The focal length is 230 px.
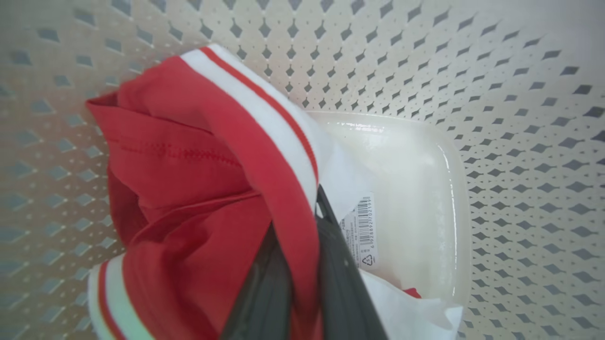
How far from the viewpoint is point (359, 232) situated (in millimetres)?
185

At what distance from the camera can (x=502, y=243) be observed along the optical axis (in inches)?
6.16

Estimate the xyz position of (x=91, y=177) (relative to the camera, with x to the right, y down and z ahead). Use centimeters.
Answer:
(-11.3, -0.1, 11.5)

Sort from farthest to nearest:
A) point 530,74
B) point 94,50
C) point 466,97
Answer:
point 466,97
point 530,74
point 94,50

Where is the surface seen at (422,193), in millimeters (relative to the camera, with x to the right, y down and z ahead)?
(103, 13, 197)

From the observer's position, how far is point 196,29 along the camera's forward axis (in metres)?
0.110

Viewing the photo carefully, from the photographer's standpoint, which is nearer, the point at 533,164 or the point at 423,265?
the point at 533,164

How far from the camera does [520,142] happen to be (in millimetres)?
142

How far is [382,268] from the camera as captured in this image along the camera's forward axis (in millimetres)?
188

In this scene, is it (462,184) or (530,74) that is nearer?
(530,74)

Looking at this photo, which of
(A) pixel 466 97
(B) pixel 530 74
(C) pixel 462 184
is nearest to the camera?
(B) pixel 530 74

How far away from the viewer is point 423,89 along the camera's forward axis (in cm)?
16.6

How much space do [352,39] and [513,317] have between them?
204 millimetres

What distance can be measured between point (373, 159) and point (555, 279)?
0.136 m

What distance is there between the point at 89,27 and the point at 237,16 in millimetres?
62

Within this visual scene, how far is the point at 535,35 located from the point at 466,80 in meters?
0.042

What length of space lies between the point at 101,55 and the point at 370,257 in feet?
0.690

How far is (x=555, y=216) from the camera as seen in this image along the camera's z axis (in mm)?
128

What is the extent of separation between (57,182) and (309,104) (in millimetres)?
156

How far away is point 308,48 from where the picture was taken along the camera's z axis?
132 millimetres

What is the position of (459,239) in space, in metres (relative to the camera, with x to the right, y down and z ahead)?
(0.128, 0.051, 0.185)

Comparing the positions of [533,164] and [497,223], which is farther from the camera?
[497,223]

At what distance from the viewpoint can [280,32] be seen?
0.392ft
